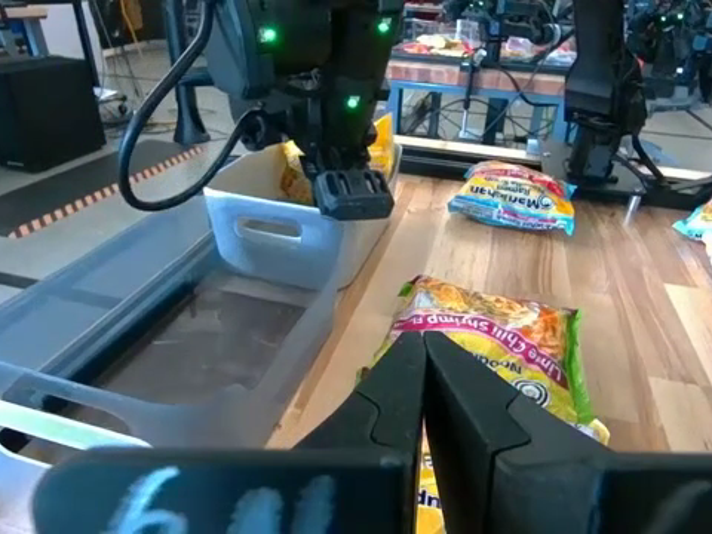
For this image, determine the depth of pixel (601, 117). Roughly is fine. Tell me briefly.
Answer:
Estimated at 0.56 meters.
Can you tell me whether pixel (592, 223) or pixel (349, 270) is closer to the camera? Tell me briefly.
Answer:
Looks like pixel (349, 270).
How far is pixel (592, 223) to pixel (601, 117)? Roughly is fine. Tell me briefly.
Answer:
Around 0.13 meters, point to point.
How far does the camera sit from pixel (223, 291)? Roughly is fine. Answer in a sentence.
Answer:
The depth is 0.41 meters.
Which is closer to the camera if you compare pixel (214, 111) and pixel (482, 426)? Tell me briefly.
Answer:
Should be pixel (482, 426).
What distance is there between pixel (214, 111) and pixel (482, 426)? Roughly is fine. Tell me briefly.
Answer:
Straight line: 4.54 meters.
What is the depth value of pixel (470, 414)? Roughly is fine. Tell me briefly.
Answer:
Somewhere near 0.07 meters.
